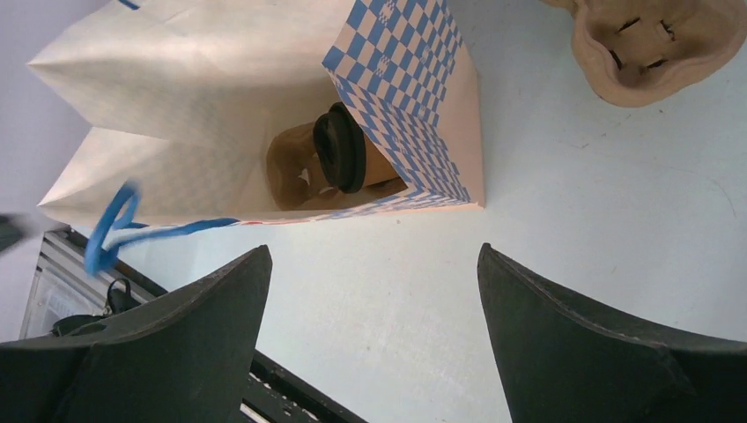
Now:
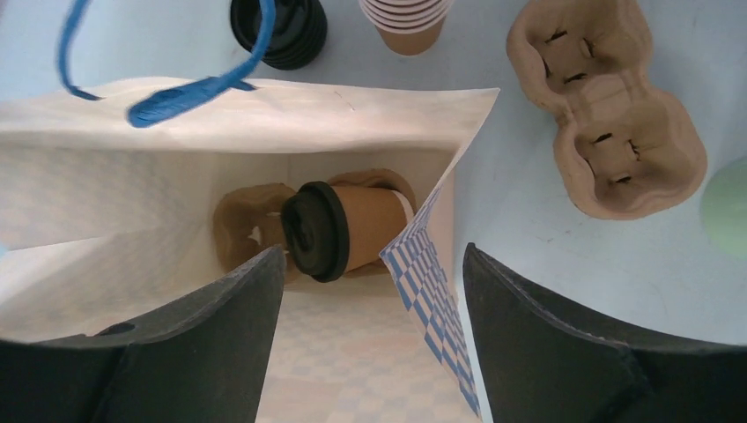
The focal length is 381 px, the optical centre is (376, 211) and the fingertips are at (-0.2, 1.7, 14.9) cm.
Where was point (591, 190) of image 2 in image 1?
[609, 72]
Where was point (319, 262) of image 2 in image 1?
[342, 170]
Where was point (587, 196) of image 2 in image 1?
[606, 80]
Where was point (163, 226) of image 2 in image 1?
[217, 149]
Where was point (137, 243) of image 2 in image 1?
[196, 158]
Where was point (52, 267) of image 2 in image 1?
[130, 158]
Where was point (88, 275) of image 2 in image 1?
[160, 177]
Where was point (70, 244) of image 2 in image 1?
[140, 138]
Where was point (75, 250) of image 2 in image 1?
[145, 146]
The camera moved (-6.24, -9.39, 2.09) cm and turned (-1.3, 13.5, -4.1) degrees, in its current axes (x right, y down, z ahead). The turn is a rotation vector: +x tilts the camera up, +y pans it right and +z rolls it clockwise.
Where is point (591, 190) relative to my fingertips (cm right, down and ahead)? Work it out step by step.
Same point in image 1: (609, 72)
Lens distortion: small
With the camera's turn undone = (609, 72) rotated by (1.3, -13.5, 4.1) degrees = (509, 90)
Parallax in y = 90 - 190 = -100 px
Pixels from centre = 90 - 211 = -121 px
Depth = (focal length * move down - pixels from centre * move ahead) / parallax = (381 * (-9.39) - (-121) * 2.09) / (-100) = (-3577.59 - (-252.89)) / (-100) = -3324.7 / (-100) = 33.2 cm
Right of the camera = (x - centre x) * depth / focal length = (591 - 376) * 33.2 / 381 = 18.7 cm
Down from the camera = (y - centre y) * depth / focal length = (190 - 211) * 33.2 / 381 = -1.8 cm
From the fingertips = (right, down, depth) - fingertips = (18.7, -1.8, 33.2) - (-0.2, 1.7, 14.9) = (18.9, -3.5, 18.3) cm
Between the fingers? no
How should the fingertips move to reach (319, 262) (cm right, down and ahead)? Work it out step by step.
Same point in image 1: (342, 170)
Lens distortion: small
With the camera's turn undone = (342, 170) rotated by (1.3, -13.5, 4.1) degrees = (251, 153)
Parallax in y = 153 - 262 = -109 px
Pixels from centre = 153 - 211 = -58 px
Depth = (focal length * move down - pixels from centre * move ahead) / parallax = (381 * (-9.39) - (-58) * 2.09) / (-109) = (-3577.59 - (-121.22)) / (-109) = -3456.37 / (-109) = 31.7 cm
Right of the camera = (x - centre x) * depth / focal length = (319 - 376) * 31.7 / 381 = -4.7 cm
Down from the camera = (y - centre y) * depth / focal length = (262 - 211) * 31.7 / 381 = 4.2 cm
From the fingertips = (right, down, depth) - fingertips = (-4.7, 4.2, 31.7) - (-0.2, 1.7, 14.9) = (-4.5, 2.5, 16.8) cm
Between the fingers? no
